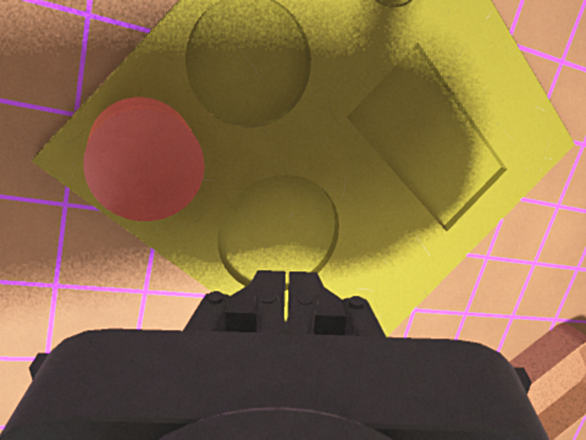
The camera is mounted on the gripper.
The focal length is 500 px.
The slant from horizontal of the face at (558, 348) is 90°.
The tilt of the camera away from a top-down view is 28°.
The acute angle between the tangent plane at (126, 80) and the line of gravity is 90°.
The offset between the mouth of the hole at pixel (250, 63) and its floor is 0.5cm.
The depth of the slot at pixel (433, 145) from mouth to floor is 0.5cm.
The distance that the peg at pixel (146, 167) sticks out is 2.7cm.
